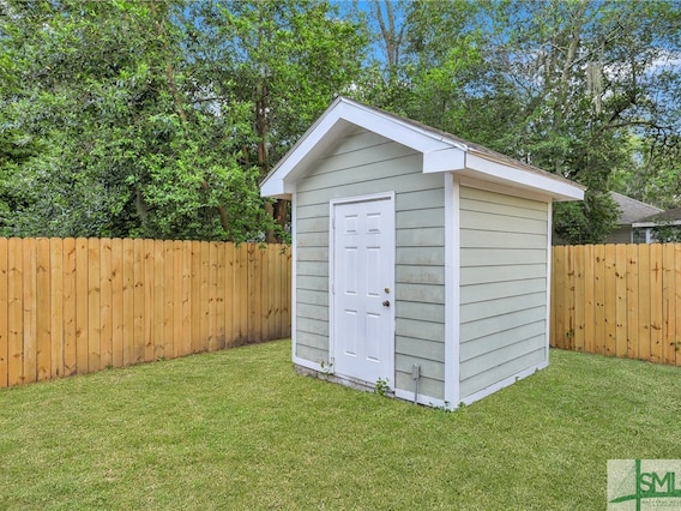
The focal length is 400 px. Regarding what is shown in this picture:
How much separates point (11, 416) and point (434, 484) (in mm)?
3393

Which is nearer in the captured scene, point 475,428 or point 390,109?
point 475,428

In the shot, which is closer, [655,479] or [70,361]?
[655,479]

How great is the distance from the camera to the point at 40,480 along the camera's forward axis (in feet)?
7.90

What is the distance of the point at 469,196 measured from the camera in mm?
3569

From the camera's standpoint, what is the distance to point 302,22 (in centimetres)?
747

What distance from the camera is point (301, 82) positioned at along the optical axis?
7.57m

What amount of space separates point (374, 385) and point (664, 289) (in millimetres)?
3830

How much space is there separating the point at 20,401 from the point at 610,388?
5574 millimetres

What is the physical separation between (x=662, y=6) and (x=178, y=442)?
41.3 ft

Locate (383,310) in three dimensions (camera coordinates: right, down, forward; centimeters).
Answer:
(41, 52, 385)

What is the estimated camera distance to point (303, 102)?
760cm

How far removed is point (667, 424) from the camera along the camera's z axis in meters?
3.08

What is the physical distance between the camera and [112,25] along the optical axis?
579 centimetres

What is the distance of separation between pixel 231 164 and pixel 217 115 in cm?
117

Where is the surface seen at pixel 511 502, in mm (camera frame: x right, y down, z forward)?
(924, 1331, 2166)

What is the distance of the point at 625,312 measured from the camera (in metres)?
5.19

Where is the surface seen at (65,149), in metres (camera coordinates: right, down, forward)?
(-3.90, -1.51, 5.79)

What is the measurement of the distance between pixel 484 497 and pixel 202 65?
7.17m

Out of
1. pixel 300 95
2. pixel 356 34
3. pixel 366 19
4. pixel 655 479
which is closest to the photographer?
pixel 655 479

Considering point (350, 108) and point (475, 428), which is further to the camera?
point (350, 108)

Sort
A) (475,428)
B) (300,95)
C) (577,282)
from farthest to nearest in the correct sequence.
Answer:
(300,95)
(577,282)
(475,428)

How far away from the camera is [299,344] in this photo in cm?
476
